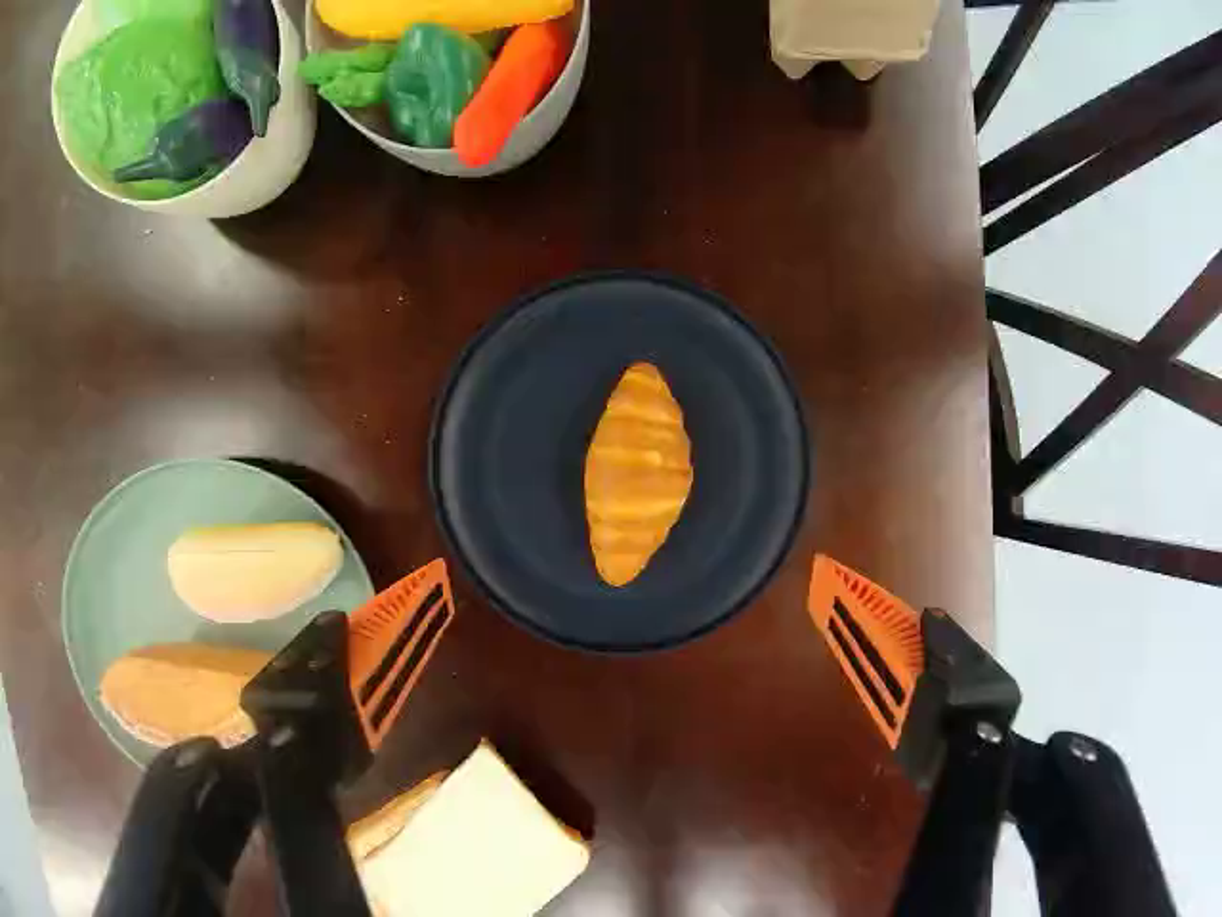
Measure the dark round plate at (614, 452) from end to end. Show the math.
Actual size ≈ 25.5 cm
Endpoints: (535, 293), (704, 631)
Size in pixels = √((704 − 535)² + (631 − 293)²) = 378 px
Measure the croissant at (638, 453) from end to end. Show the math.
Actual size ≈ 13.5 cm
Endpoints: (638, 363), (638, 574)
Size in pixels = 574 − 363 = 211 px
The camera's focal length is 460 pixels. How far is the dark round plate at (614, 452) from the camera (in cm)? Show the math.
Distance = focal length × actual size ÷ size in pixels = 460 × 25.5 ÷ 378 = 31.0 cm
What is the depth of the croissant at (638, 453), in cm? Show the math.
Distance = focal length × actual size ÷ size in pixels = 460 × 13.5 ÷ 211 = 29.4 cm
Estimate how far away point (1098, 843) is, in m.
0.081
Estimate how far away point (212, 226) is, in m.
0.323
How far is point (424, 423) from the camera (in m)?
0.327
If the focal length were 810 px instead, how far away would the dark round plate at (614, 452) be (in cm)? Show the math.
Distance = focal length × actual size ÷ size in pixels = 810 × 25.5 ÷ 378 = 54.6 cm
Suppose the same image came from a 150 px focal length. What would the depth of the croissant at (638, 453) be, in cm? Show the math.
Distance = focal length × actual size ÷ size in pixels = 150 × 13.5 ÷ 211 = 9.6 cm
